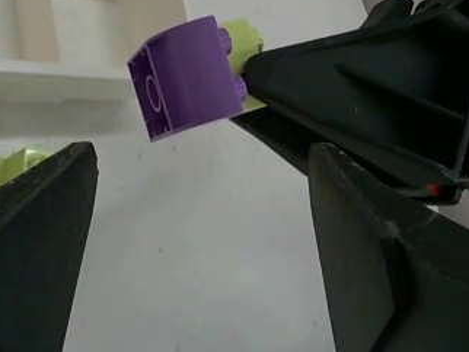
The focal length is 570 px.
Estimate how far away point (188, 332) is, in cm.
36.4
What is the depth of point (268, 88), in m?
0.192
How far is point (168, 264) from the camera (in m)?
0.371
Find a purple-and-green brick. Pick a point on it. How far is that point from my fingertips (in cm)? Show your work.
Where the fingertips would meet: pixel (209, 154), depth ≈ 14.9 cm
Purple-and-green brick: pixel (182, 77), depth ≈ 17.8 cm
Ahead = object depth - fingertip depth = 17.8 - 14.9 = 2.9 cm
Right of the fingertips ≈ -1.0 cm
Down from the fingertips ≈ -2.1 cm
Straight-line distance = √(ahead² + right² + down²) = √(2.9² + (-1.0)² + (-2.1)²) = 3.7 cm
